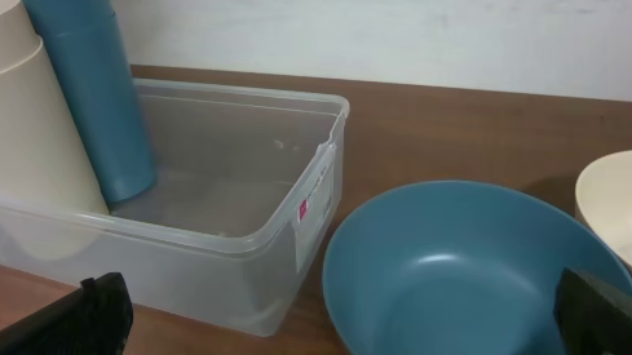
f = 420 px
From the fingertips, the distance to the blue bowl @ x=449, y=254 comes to two hundred thirty-eight millimetres.
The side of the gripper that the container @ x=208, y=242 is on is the left.
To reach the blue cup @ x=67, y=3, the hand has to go left.
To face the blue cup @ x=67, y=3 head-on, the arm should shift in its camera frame up.
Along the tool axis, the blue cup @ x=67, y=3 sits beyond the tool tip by two hundred forty-seven millimetres.
